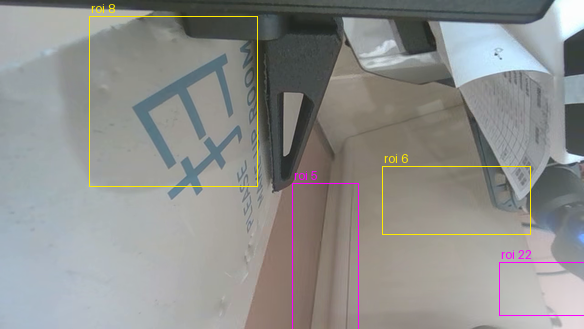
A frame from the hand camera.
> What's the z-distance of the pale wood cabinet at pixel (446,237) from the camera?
69.3 centimetres
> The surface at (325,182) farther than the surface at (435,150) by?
16.6 centimetres
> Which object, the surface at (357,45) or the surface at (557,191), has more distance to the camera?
The surface at (357,45)
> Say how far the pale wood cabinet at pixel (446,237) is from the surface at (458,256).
5.3 centimetres
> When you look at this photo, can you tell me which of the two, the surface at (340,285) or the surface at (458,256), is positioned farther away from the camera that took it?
The surface at (340,285)
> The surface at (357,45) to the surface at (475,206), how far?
47.5 centimetres
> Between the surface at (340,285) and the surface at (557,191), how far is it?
49.2 centimetres
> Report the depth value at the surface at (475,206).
70.6 centimetres
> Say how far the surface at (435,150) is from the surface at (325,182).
37.3 centimetres
